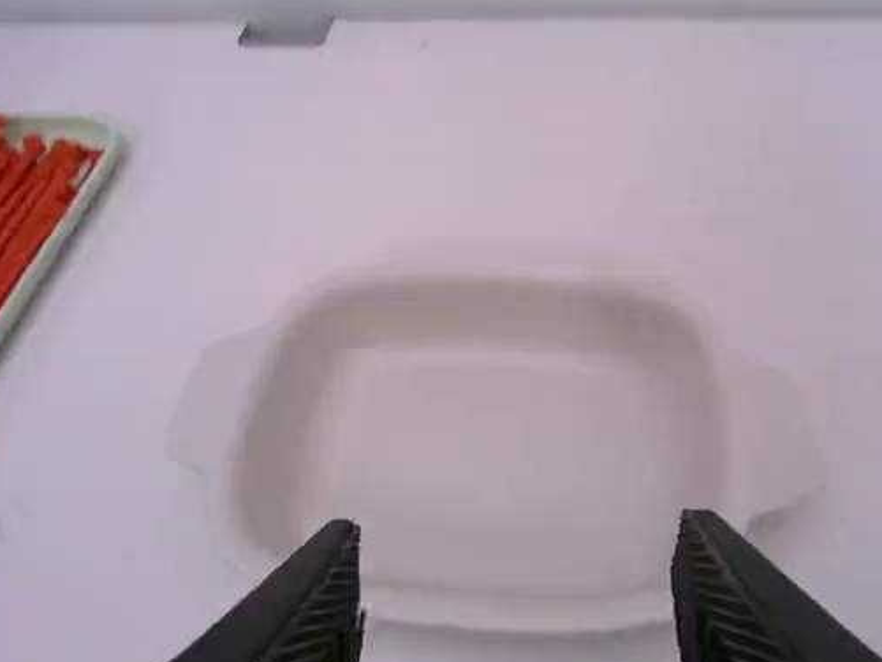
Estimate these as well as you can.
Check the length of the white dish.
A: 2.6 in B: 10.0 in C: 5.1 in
B: 10.0 in
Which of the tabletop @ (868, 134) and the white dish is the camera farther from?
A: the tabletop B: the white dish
A: the tabletop
